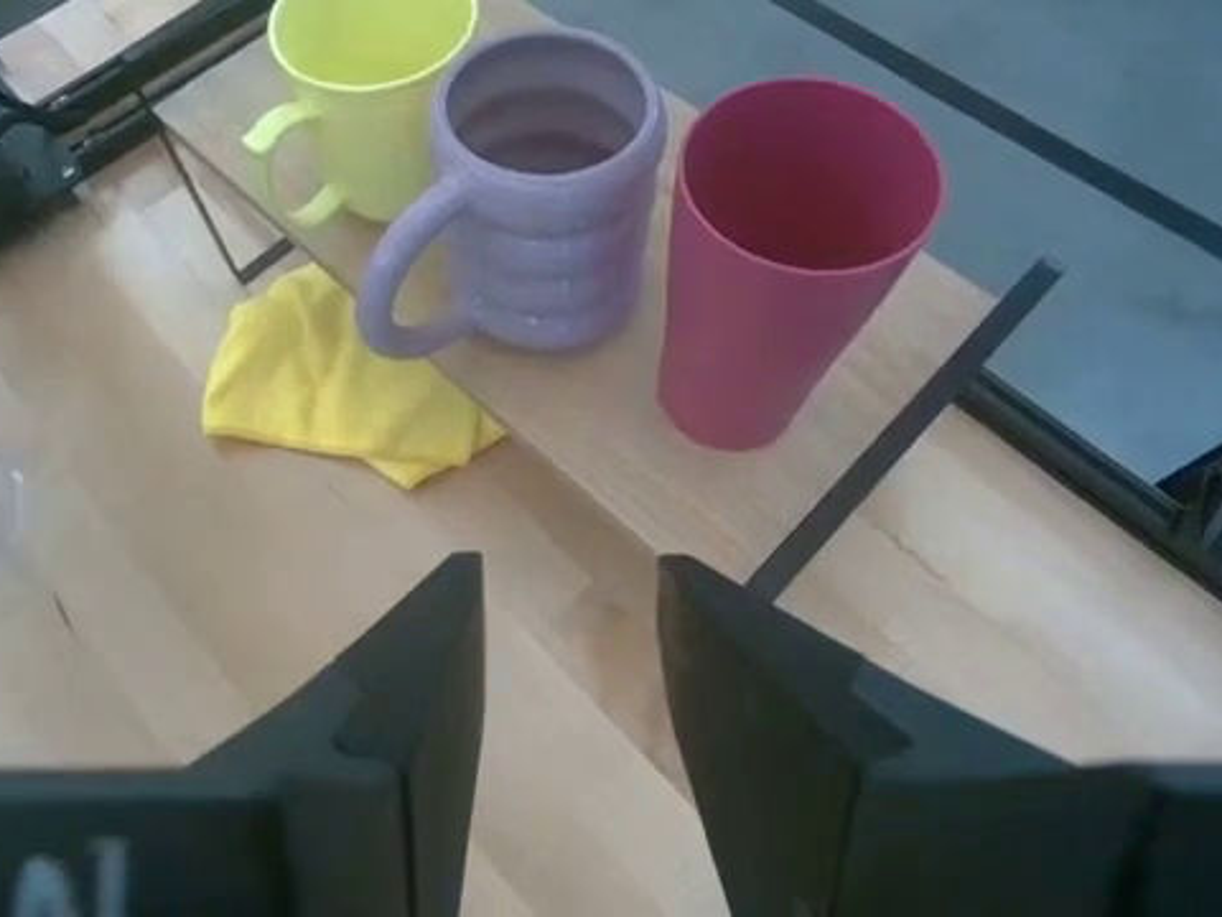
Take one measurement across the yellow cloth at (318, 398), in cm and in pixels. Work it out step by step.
Physical span ≈ 15.8 cm
Opposite edges: (230, 322), (416, 484)
Span in pixels = sqrt((416 - 230)^2 + (484 - 322)^2) = 247 px
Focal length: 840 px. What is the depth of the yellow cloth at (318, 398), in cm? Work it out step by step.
Distance = focal length * physical span / span in pixels = 840 * 15.8 / 247 = 53.7 cm
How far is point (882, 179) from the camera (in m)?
0.259
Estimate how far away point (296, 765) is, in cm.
5.7
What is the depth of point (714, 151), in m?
0.262
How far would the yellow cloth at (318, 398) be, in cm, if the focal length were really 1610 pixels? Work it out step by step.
Distance = focal length * physical span / span in pixels = 1610 * 15.8 / 247 = 103.0 cm
